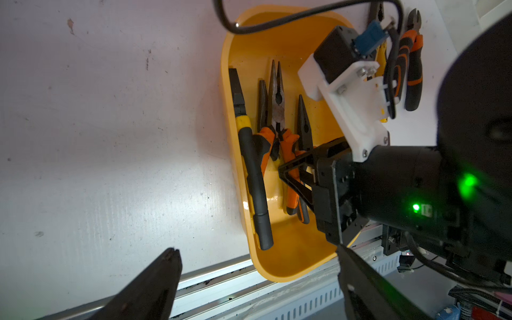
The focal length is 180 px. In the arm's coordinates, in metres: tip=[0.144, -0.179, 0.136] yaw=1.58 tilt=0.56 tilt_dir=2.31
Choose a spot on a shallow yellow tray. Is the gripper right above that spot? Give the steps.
Shallow yellow tray: pixel (301, 249)
Going straight down, the gripper lands at: (210, 192)
Offset right in the image: about 0.100 m
Offset up in the image: about -0.070 m
Image right, in the arm's axes = (cos(yaw), sin(yaw)) = (cos(1.58), sin(1.58)) = (-0.009, 1.000)
Image up, in the arm's axes = (-sin(yaw), cos(yaw)) = (-1.000, -0.009)
Move = offset right * image right + offset up * image up = 0.100 * (-0.009, 1.000) + (-0.070) * (-1.000, -0.009) = (0.069, 0.101) m
New position = tip + move = (0.144, -0.179) + (0.069, 0.101) = (0.213, -0.078) m
Distance to move = sqrt(0.069^2 + 0.101^2) = 0.122 m
Lined up (within 0.02 m)? 0.122 >= 0.02, so no
